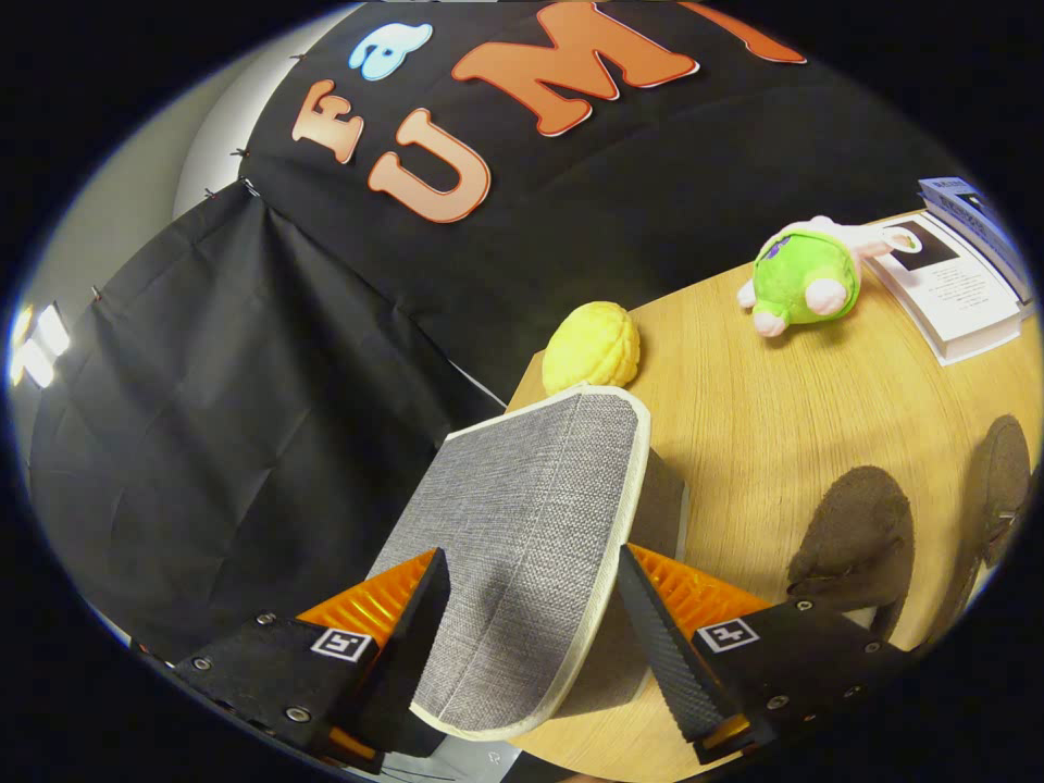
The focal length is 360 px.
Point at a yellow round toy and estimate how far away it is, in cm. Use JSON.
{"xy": [593, 345], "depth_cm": 47.4}
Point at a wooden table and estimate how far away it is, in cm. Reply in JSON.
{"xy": [749, 412], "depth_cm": 32.3}
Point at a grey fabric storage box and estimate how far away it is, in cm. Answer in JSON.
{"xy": [667, 509], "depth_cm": 26.5}
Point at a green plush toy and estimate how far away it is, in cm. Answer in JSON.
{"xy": [803, 277], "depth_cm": 24.6}
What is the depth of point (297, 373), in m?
0.775
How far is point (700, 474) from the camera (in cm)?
32.3
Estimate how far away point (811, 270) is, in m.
0.235
